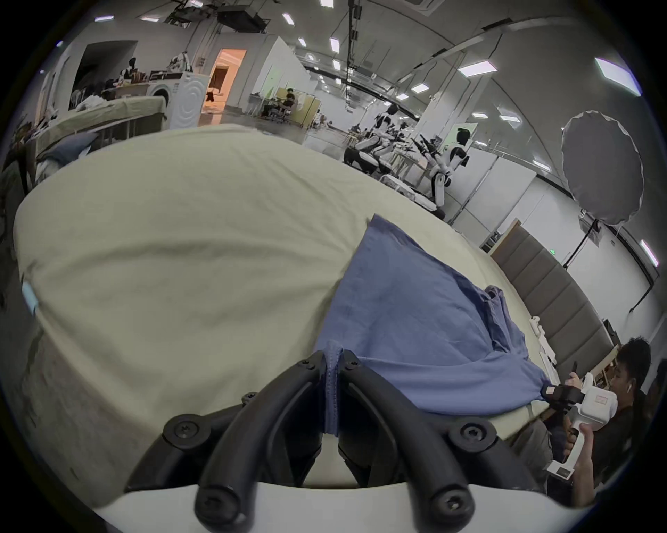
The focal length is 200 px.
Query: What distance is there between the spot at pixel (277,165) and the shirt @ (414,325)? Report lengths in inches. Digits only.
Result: 20.3
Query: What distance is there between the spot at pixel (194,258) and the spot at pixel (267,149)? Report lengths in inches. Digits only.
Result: 23.4
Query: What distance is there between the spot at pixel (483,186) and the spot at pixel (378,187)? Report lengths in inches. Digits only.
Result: 126.6
